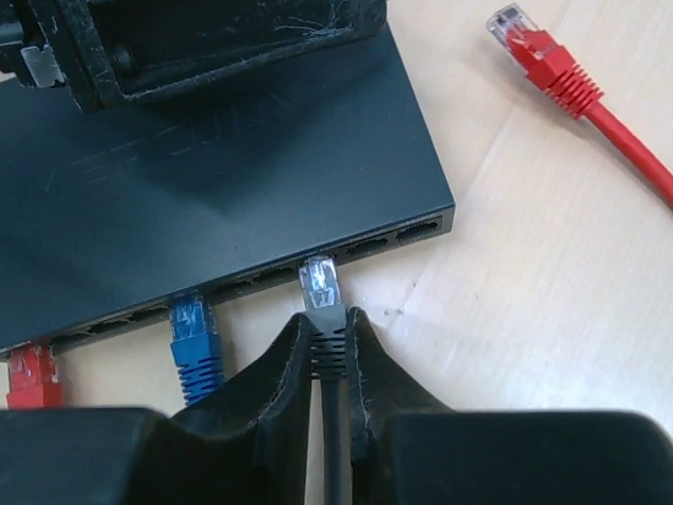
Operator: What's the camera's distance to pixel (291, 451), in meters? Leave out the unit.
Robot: 0.085
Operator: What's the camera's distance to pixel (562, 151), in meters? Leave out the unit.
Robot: 0.161
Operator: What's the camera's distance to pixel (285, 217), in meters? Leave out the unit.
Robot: 0.145
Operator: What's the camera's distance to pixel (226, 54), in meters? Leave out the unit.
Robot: 0.129
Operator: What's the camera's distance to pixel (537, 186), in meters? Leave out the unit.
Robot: 0.159
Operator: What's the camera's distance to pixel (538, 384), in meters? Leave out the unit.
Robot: 0.143
